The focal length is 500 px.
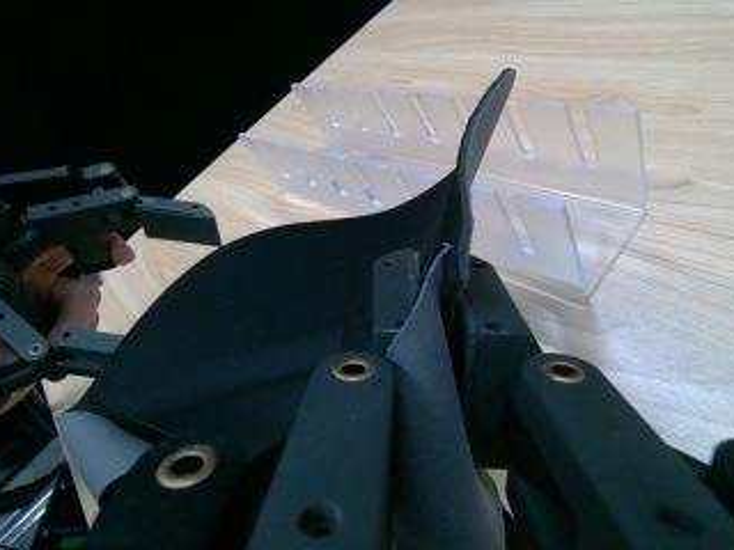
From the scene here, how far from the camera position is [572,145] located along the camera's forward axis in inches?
10.29

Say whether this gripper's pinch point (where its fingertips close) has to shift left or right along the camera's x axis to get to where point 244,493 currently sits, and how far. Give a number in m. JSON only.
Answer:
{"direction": "left", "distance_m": 0.028}

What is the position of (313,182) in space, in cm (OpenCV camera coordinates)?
(-4.2, -7.2, 39.1)

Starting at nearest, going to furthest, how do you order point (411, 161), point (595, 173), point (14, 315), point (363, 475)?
point (363, 475)
point (14, 315)
point (595, 173)
point (411, 161)

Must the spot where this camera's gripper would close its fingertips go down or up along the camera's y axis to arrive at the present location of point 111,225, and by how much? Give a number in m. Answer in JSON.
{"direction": "up", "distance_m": 0.031}

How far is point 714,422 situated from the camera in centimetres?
19.2

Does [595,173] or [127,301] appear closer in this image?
[595,173]

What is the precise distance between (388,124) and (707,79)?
212 millimetres

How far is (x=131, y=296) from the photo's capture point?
0.465m

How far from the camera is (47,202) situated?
9.89 inches

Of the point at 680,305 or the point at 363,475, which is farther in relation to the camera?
the point at 680,305

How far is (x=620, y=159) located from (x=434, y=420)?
0.224 meters

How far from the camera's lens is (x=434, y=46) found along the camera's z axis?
0.500 meters

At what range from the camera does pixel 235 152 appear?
559 millimetres

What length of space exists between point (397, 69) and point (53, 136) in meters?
0.686

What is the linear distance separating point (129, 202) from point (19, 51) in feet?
2.548

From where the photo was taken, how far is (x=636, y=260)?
0.251 metres

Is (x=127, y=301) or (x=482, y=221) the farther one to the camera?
(x=127, y=301)

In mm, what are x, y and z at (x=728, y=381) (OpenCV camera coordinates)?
(150, 44, 199)

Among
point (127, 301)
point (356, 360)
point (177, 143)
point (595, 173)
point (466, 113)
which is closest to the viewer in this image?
point (356, 360)

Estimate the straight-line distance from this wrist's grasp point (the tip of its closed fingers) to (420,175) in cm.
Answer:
16.7

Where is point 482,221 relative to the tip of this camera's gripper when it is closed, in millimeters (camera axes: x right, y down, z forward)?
(47, -35, 145)

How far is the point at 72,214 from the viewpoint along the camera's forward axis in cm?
23.7

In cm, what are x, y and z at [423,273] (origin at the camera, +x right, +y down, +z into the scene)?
(1.3, 0.0, 11.2)

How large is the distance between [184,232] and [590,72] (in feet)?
1.016

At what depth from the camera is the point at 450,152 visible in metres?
0.344

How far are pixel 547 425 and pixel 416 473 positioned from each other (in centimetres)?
2.0
